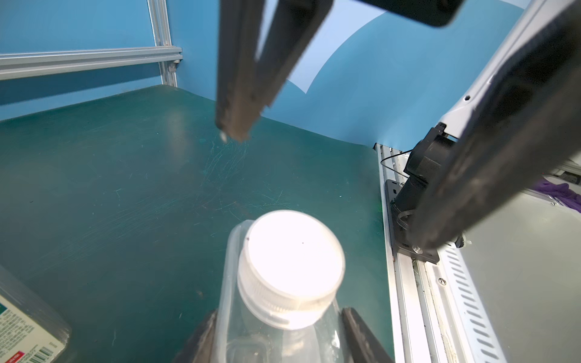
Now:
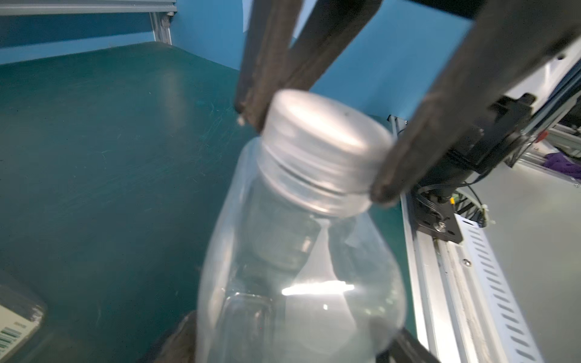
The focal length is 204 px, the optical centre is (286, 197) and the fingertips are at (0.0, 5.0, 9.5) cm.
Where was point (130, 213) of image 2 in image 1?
[140, 245]
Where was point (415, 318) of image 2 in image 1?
[392, 335]
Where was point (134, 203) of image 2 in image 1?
[144, 236]
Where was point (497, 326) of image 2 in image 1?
[468, 340]
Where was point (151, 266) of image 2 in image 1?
[158, 293]
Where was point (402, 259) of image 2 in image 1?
[382, 280]
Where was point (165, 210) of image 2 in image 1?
[171, 241]
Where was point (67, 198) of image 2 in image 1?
[86, 233]
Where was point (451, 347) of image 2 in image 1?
[425, 360]
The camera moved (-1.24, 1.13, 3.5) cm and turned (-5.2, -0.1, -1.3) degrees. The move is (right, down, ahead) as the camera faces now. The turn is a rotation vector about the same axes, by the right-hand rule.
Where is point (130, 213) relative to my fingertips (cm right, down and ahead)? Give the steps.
Same point in image 1: (140, 245)
Lens distortion: small
Corrected for the turn = (140, 245) rotated by (5.2, 0.1, 1.3) degrees = (142, 223)
Disparity in x = 142 - 130 = 12 px
Pixels from centre = 142 - 286 = -144 px
Depth = (focal length × move right - pixels from centre × move ahead) / disparity = (204 × (-1.24) - (-144) × 3.5) / 12 = (-252.96 - (-504)) / 12 = 251.04 / 12 = 20.9 cm
Right of the camera = (x - centre x) × depth / focal length = (130 - 286) × 20.9 / 204 = -16.0 cm
Down from the camera = (y - centre y) × depth / focal length = (213 - 197) × 20.9 / 204 = 1.6 cm
From the fingertips = (right, down, depth) - fingertips = (-16.0, 1.6, 20.9) - (0.0, 5.0, 9.5) = (-16.0, -3.4, 11.4) cm
Between the fingers? no
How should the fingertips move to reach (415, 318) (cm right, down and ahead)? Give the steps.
Same point in image 1: (392, 335)
Lens distortion: small
Corrected for the turn = (392, 335) rotated by (5.2, 0.1, 1.3) degrees = (384, 312)
Disparity in x = 384 - 415 = -31 px
Pixels from centre = 384 - 286 = 98 px
Depth = (focal length × move right - pixels from centre × move ahead) / disparity = (204 × (-1.24) - 98 × 3.5) / (-31) = (-252.96 - 343) / (-31) = -595.96 / (-31) = 19.2 cm
Right of the camera ≈ 12.1 cm
Down from the camera ≈ 10.7 cm
From the fingertips = (right, down, depth) - fingertips = (12.1, 10.7, 19.2) - (0.0, 5.0, 9.5) = (12.1, 5.7, 9.7) cm
Between the fingers? no
